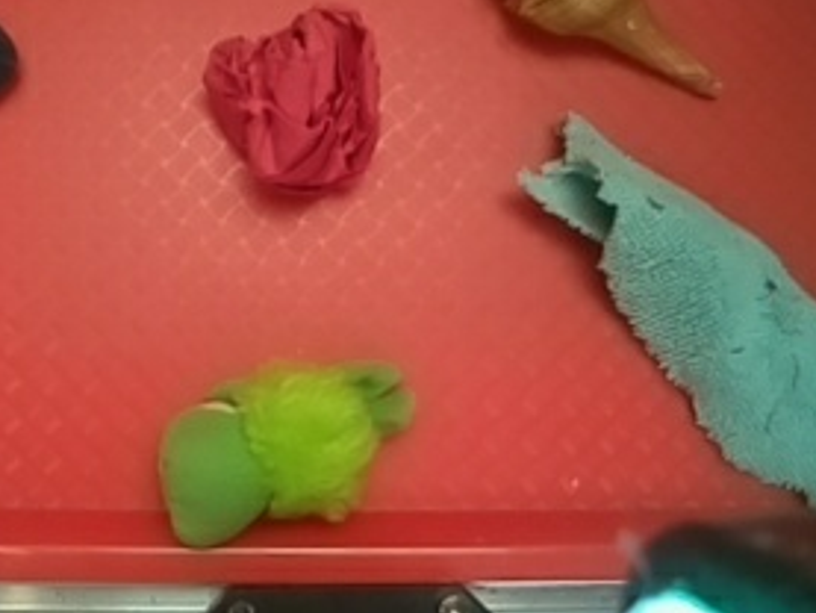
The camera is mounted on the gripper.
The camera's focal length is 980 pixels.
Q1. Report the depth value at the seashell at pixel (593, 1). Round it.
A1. 28 centimeters.

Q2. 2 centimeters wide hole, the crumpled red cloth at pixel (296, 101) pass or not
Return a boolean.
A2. False

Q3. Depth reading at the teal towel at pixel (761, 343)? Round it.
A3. 28 centimeters.

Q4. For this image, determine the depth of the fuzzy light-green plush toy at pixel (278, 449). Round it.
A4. 25 centimeters.

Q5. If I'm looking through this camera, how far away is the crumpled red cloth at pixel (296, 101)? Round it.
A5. 27 centimeters.

